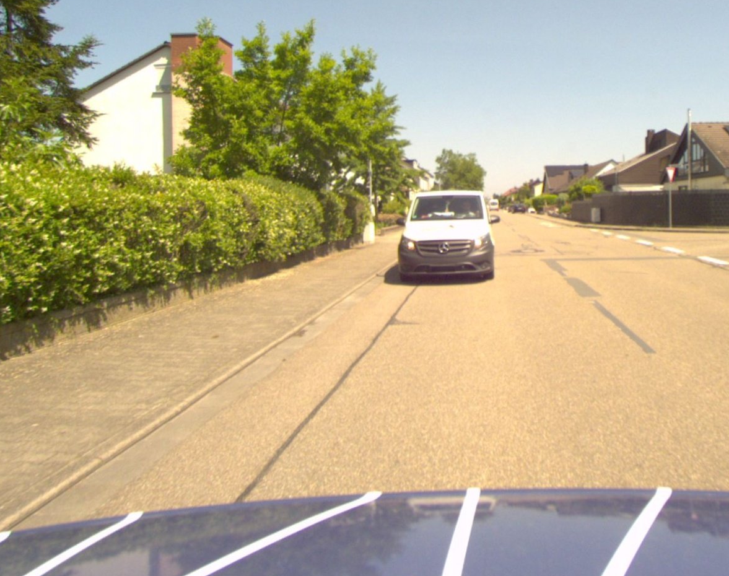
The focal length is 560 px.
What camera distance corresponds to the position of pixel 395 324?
26.8ft

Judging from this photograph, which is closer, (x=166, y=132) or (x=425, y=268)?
(x=425, y=268)

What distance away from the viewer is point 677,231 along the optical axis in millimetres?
24824

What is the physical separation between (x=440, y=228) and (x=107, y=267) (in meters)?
5.85

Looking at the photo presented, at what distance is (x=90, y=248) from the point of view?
7.08 metres

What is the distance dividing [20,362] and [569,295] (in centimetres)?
765

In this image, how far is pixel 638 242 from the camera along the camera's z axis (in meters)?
19.9

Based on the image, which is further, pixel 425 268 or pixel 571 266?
pixel 571 266

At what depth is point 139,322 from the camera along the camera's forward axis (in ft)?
27.9

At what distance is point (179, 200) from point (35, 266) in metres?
3.64

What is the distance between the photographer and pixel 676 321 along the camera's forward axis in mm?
7287

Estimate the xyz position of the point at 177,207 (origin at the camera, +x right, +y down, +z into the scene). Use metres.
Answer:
(-2.62, -1.23, 8.91)

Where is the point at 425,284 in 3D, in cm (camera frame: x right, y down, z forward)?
(135, -8, 1176)

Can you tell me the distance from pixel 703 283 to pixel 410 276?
5828 millimetres

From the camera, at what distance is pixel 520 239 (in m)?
23.5

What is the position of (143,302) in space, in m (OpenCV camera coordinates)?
(-2.85, 0.14, 8.49)

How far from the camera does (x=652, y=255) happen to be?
15.5 metres

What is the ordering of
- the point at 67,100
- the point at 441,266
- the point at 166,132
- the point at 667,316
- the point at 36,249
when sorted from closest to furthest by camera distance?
the point at 36,249 → the point at 667,316 → the point at 441,266 → the point at 67,100 → the point at 166,132

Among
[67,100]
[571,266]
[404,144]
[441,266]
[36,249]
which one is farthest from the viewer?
[404,144]

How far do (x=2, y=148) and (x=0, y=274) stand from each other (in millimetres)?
2654

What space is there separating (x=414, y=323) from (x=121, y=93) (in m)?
24.3

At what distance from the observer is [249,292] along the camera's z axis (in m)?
11.3

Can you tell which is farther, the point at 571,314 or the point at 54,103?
the point at 54,103
